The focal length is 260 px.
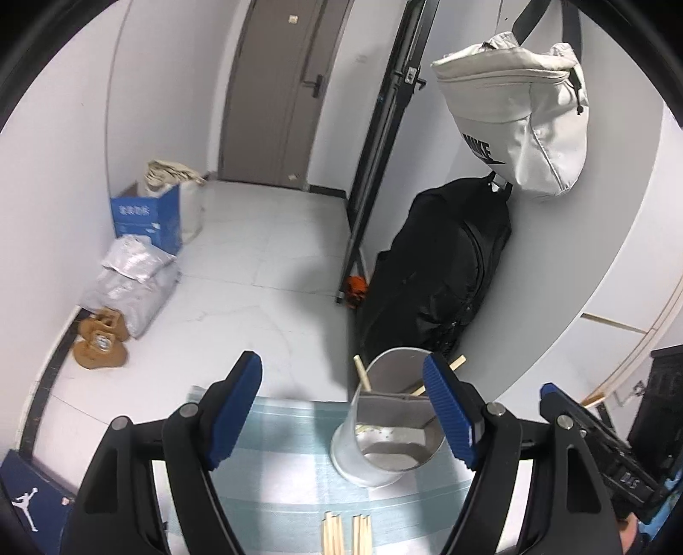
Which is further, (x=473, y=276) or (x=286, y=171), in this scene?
(x=286, y=171)

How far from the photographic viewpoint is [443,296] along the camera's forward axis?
0.405 metres

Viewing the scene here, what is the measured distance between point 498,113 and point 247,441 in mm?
515

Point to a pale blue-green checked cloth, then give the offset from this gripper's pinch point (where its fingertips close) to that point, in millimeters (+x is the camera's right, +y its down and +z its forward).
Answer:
(290, 427), offset (-70, 156, 202)

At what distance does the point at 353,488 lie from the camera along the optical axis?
0.279 m

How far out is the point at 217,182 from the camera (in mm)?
2042

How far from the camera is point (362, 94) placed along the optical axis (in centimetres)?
171.3

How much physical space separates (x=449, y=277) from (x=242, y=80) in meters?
2.294

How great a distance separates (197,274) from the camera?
43.69 inches

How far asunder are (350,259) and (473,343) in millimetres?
670

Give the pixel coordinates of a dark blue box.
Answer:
(26, 504)

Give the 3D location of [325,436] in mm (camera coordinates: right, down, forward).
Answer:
(-23, 205, 334)

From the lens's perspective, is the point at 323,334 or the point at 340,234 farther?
the point at 340,234

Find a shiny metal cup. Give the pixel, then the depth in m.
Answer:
(354, 453), 0.230 m

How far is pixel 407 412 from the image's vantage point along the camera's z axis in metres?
0.259

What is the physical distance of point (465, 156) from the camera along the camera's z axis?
21.71 inches

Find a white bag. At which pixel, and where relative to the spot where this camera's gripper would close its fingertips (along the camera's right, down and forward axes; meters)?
(521,119), offset (0.209, -0.234, 0.071)

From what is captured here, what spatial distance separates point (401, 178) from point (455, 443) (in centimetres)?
107.2

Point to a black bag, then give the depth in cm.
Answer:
(444, 281), 39.8 cm

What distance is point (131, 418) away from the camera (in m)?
0.545

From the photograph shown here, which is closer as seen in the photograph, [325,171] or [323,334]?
[323,334]

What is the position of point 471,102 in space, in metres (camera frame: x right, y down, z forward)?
(0.158, -0.229, 0.228)
